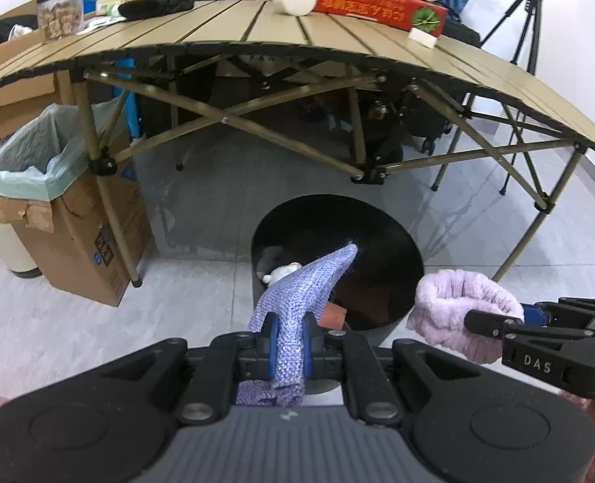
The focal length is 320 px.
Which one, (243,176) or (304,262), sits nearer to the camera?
(304,262)

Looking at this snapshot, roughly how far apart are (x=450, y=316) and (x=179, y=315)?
52.5cm

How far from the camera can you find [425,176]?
3.452 feet

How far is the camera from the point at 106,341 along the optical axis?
1.726ft

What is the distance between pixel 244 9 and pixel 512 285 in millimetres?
944

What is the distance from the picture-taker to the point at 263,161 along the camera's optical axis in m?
0.983

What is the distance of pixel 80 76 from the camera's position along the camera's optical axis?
0.287 metres

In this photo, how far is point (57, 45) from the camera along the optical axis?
0.285 metres

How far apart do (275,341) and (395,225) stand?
360mm

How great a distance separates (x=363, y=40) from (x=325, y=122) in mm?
963

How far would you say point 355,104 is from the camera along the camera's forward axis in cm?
49.8

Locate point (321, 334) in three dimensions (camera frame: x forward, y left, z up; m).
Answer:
(0.107, -0.008, -0.032)

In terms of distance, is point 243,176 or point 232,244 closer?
point 232,244

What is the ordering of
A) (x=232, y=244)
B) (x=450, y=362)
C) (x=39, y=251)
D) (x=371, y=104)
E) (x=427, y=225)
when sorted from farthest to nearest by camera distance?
(x=371, y=104)
(x=427, y=225)
(x=232, y=244)
(x=39, y=251)
(x=450, y=362)

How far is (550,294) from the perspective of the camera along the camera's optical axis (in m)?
0.747

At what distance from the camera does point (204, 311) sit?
2.010 feet

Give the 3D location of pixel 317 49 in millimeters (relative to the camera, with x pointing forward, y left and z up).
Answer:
(241, -18, 169)
